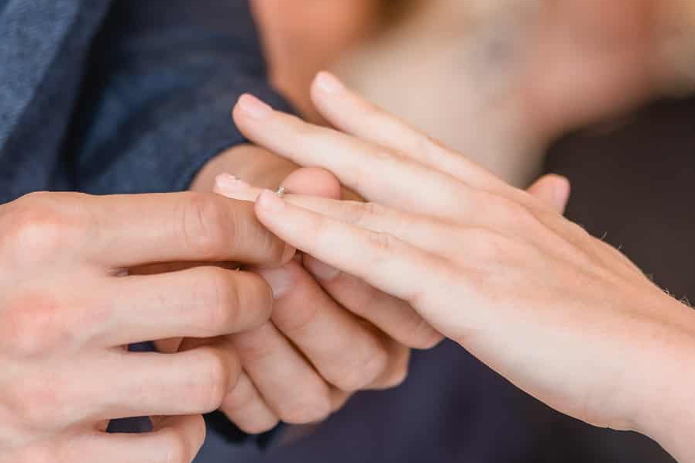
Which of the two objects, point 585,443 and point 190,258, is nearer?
point 190,258

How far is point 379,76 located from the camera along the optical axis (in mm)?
2906

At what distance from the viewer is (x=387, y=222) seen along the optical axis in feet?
2.77

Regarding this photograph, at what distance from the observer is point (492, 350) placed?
828 mm

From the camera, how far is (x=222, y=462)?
213 centimetres

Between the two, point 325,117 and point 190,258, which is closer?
point 190,258

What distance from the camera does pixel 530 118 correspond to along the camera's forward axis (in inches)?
112

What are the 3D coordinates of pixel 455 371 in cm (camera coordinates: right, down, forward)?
(18, 24, 215)

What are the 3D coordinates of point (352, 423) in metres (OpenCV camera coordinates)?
(0.01, 0.33, 2.15)

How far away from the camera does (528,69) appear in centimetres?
291

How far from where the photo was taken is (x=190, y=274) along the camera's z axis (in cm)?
73

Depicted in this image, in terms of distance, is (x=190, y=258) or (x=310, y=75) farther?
(x=310, y=75)

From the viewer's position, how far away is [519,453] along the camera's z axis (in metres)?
2.19

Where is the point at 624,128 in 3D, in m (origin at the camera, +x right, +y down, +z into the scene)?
(0.54, -0.20, 2.49)

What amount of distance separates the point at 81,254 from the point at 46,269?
0.9 inches

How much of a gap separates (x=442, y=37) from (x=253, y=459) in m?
1.31

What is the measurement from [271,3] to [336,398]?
160cm

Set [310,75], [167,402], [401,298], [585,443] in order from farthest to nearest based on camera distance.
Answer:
[310,75], [585,443], [401,298], [167,402]

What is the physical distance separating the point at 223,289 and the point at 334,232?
0.11 m

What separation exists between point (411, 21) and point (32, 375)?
2328mm

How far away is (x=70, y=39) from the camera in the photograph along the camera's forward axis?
3.16 feet

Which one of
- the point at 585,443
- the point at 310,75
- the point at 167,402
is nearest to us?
the point at 167,402

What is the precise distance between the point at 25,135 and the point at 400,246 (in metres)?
0.33
